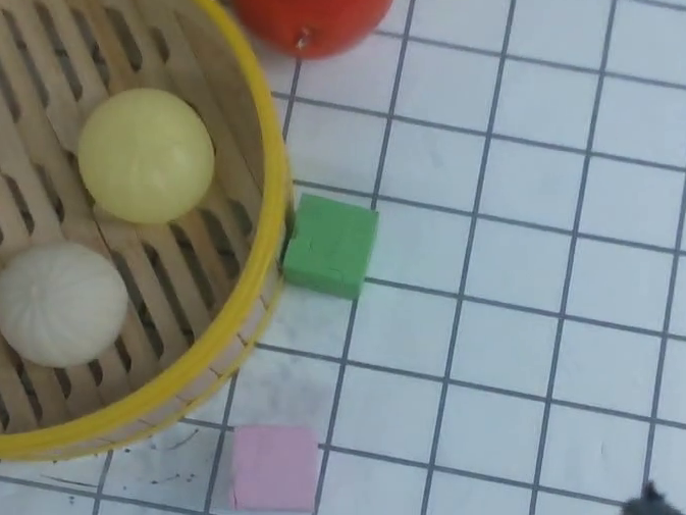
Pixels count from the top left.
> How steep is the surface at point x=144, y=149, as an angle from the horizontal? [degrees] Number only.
16
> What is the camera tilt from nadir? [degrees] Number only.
15
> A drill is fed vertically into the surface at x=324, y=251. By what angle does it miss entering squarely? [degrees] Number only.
1
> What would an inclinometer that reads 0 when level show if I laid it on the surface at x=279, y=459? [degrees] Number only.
3
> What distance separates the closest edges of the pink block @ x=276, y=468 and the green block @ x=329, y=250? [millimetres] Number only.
61
